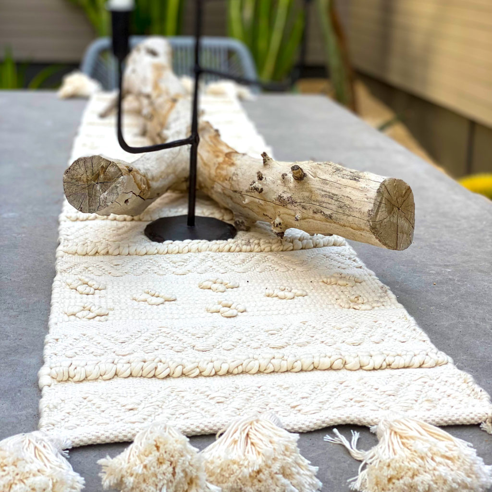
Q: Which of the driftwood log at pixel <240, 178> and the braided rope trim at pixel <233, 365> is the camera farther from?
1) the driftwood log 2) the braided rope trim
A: 1) the driftwood log
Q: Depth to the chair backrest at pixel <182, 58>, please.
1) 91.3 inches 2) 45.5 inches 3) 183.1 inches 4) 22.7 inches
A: 1) 91.3 inches
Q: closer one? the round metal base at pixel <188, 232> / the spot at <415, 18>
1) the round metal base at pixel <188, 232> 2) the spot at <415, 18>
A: 1) the round metal base at pixel <188, 232>
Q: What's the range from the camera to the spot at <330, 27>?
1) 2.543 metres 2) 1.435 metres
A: 1) 2.543 metres
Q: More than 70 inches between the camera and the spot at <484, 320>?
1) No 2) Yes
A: 1) No
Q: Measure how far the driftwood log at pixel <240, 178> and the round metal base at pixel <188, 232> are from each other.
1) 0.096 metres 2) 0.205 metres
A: 1) 0.096 metres
